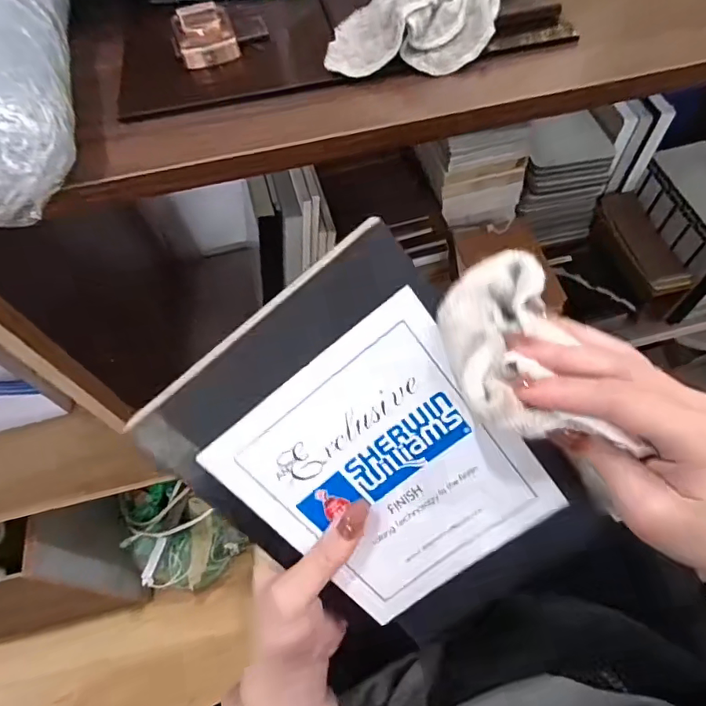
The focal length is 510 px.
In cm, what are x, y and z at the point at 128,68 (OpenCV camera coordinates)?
(-15.1, -19.1, 36.6)

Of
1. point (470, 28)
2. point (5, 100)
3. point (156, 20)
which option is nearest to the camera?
point (5, 100)

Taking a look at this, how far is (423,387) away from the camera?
255 mm

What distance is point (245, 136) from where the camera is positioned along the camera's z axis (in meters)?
0.332

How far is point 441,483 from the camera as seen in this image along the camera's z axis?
0.888 ft

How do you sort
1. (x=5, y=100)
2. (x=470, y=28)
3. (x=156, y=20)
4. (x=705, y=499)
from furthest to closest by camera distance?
(x=156, y=20) > (x=470, y=28) > (x=5, y=100) > (x=705, y=499)

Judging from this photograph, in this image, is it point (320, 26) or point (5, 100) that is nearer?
point (5, 100)

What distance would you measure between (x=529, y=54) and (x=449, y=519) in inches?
12.07

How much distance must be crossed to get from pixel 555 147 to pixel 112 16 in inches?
19.05

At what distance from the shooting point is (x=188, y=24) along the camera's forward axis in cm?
35.2

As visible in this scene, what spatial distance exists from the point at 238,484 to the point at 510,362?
5.66 inches

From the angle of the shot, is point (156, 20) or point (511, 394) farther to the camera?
point (156, 20)

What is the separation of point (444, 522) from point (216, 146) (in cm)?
26.5

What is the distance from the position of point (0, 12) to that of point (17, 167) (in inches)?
3.76

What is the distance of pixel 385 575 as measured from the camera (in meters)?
0.282

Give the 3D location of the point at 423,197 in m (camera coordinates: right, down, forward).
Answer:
(0.083, -0.179, 0.594)

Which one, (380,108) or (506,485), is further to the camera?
(380,108)

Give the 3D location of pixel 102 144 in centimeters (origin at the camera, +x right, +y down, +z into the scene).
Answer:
(-15.0, -12.5, 32.5)

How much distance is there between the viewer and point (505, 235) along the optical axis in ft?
1.859

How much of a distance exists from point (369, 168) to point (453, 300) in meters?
0.383

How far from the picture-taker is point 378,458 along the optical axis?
26.3cm

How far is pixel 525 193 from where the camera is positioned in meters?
0.606

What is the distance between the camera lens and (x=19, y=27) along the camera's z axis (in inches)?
11.47
